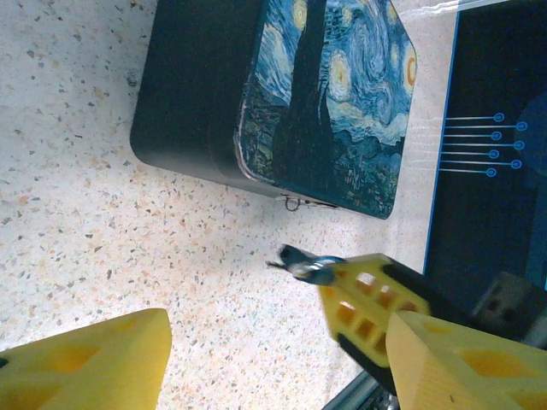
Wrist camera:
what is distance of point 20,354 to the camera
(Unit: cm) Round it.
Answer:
Roughly 7 cm
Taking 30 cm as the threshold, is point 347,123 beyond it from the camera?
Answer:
Nope
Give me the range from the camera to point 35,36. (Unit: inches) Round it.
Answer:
Roughly 5 in
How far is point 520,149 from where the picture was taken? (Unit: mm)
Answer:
Roughly 637 mm
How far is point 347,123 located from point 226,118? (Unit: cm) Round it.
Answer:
Roughly 8 cm
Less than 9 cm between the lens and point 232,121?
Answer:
Nope
